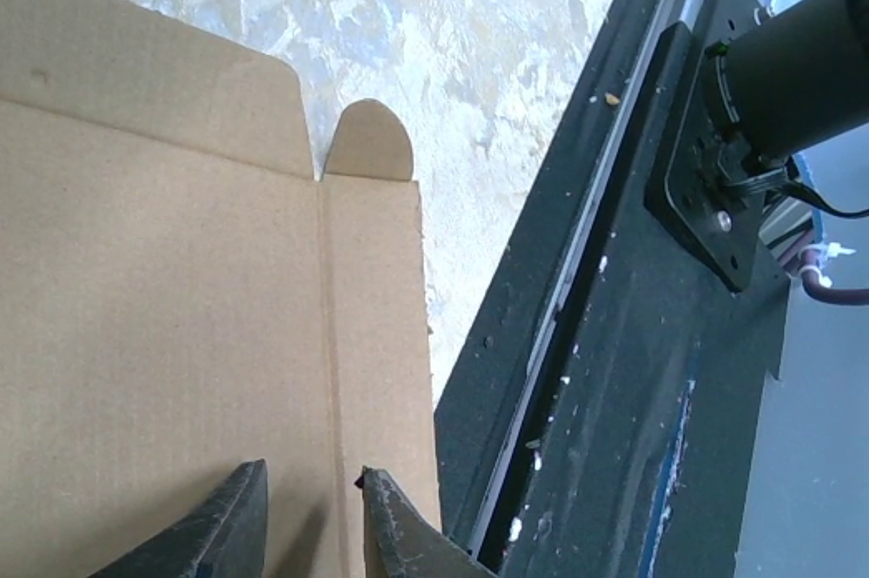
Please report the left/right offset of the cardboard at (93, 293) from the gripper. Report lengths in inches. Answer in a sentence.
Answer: The sideways correction needed to align the end effector with the cardboard at (93, 293) is 1.9 in left.
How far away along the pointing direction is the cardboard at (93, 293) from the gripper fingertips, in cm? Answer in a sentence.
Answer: Ignoring sideways offset, the cardboard at (93, 293) is ahead of the fingertips along the tool axis by 2.6 cm.
